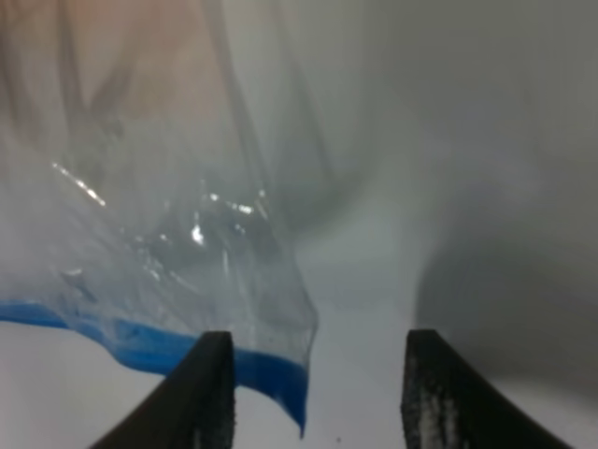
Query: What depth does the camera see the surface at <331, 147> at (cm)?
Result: 13.0cm
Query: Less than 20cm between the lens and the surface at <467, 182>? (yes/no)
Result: yes
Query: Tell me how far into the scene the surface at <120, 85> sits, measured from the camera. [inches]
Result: 7.3in
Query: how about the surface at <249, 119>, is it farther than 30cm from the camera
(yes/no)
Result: no
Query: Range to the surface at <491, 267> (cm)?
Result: 11.1cm
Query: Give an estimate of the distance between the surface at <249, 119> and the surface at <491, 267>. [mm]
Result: 74mm
